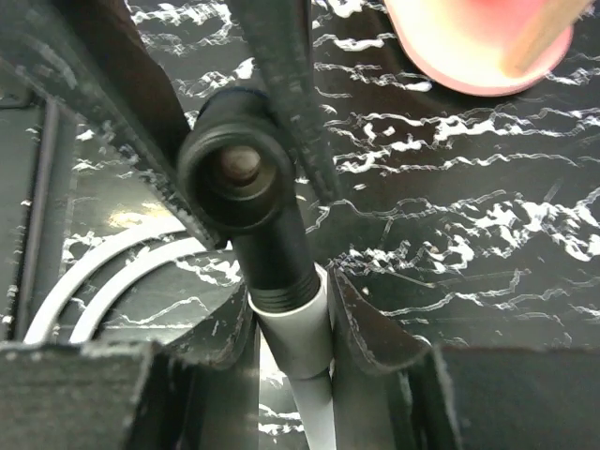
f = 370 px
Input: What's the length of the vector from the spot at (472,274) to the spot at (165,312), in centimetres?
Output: approximately 28.9 cm
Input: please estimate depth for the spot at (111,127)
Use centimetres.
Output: approximately 6.8 cm
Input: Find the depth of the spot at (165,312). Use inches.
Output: approximately 13.3 in
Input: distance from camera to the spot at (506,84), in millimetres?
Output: approximately 361 mm
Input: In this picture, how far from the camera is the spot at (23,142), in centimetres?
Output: approximately 38.0 cm
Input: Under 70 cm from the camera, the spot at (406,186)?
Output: yes
